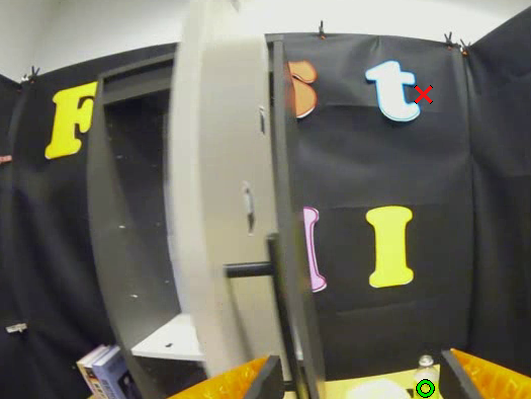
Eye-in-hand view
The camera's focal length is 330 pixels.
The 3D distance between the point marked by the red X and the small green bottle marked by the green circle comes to 99cm.
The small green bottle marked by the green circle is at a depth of 57cm.
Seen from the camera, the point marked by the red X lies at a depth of 94cm.
